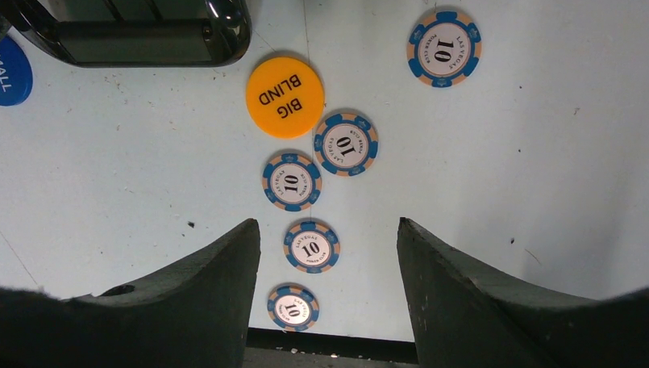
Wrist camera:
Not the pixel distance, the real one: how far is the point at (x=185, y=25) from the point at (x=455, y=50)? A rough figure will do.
Estimated: 15 cm.
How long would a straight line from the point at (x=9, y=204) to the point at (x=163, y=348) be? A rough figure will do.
That's roughly 30 cm.
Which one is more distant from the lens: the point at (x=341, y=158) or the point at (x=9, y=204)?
The point at (x=9, y=204) lies farther out.
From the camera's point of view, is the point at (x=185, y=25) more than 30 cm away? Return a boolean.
false
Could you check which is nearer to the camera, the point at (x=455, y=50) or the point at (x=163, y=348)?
Going with the point at (x=163, y=348).
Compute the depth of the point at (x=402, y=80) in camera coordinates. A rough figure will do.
20 cm or so.
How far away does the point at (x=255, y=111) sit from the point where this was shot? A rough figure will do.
Close to 22 cm.
